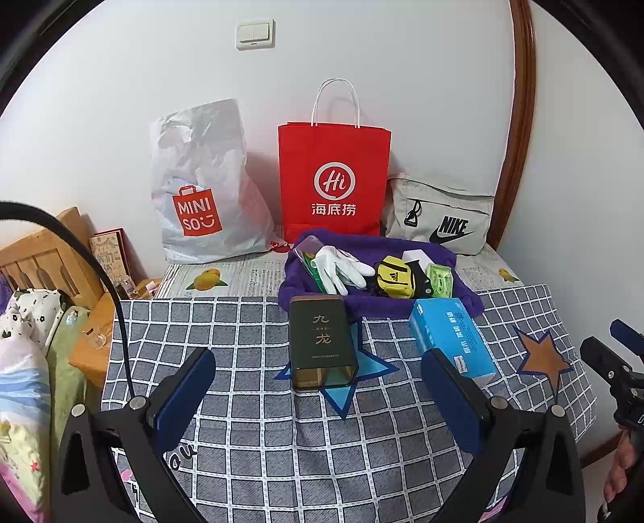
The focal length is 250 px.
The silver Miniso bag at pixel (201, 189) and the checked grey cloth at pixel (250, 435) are 15.3 inches apart.
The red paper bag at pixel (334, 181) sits 19.1 inches from the camera.
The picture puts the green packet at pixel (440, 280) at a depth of 16.9 inches.
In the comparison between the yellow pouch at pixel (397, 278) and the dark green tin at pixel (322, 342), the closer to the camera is the dark green tin.
